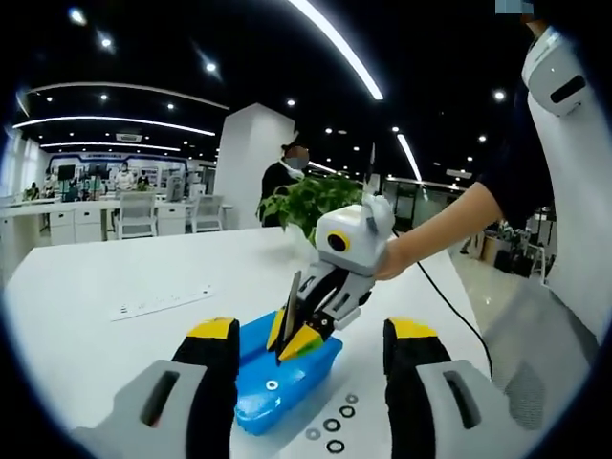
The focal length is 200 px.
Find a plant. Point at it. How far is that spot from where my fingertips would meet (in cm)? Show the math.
Where the fingertips would meet: at (315, 324), depth ~ 11.6 cm
Plant: at (300, 203), depth ~ 67.2 cm
Forward = object depth - fingertip depth = 67.2 - 11.6 = 55.6 cm
Right of the fingertips ~ -3.5 cm
Down from the fingertips ~ -14.7 cm
Distance = sqrt(forward**2 + right**2 + down**2) = sqrt(55.6**2 + (-3.5)**2 + (-14.7)**2) = 57.6 cm
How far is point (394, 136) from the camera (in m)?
4.004
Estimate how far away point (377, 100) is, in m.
2.485
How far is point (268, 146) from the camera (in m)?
3.267
